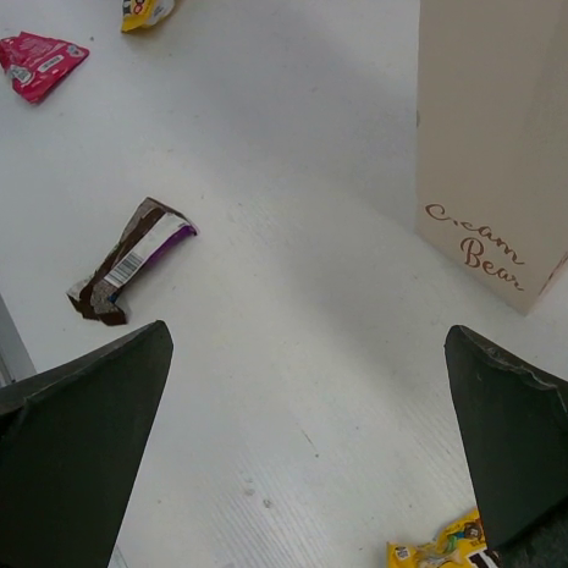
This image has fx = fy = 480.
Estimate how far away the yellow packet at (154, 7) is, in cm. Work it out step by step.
Real size ≈ 5.2 cm
Opposite edges: (123, 7), (174, 7)
Apparent size = 174 - 123 = 51 px
Depth = focal length · real size / apparent size = 480 · 5.2 / 51 = 48.9 cm
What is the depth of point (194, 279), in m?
0.411
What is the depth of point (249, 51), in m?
0.496
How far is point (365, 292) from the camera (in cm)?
38.5
